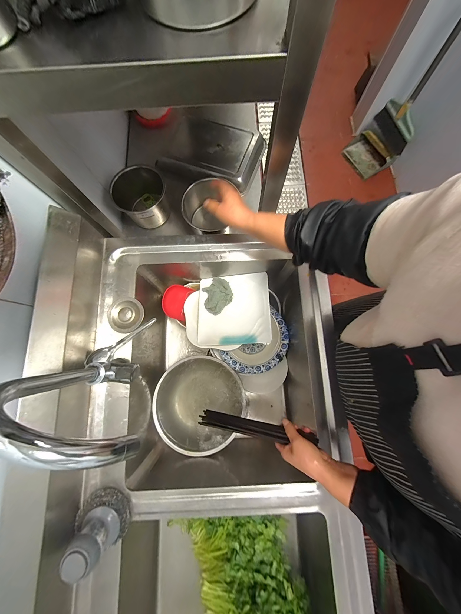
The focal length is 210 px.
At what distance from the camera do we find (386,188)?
4.694ft

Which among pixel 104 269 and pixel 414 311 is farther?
pixel 104 269

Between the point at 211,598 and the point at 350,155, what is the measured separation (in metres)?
2.221

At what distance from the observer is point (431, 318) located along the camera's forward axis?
7.32 inches

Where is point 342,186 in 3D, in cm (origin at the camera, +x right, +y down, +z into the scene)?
(79.0, -85.0, 146.3)

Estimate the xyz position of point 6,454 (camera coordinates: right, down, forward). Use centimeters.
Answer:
(-17.6, 11.6, 16.3)

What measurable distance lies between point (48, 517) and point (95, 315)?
367 mm

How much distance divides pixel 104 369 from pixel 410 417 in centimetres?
45.7

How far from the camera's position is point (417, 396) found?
204mm

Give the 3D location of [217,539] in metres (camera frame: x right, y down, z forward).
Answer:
(-0.035, 0.604, 0.538)

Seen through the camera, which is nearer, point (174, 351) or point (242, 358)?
point (242, 358)

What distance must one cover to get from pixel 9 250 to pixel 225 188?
1.162 feet

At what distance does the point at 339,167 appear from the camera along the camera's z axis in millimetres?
1462

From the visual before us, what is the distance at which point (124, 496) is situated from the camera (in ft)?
1.366

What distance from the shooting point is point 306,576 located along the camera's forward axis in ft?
1.760

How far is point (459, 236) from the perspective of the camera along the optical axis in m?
0.157

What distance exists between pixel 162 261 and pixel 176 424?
0.458m

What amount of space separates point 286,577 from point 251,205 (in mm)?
1065

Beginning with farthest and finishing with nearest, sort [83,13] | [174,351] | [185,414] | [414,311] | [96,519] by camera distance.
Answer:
[174,351]
[185,414]
[96,519]
[83,13]
[414,311]

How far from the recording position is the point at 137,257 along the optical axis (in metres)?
0.524

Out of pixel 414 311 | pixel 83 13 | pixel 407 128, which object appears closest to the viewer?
pixel 414 311

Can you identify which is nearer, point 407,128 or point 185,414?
point 185,414

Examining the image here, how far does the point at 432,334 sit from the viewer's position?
188 mm
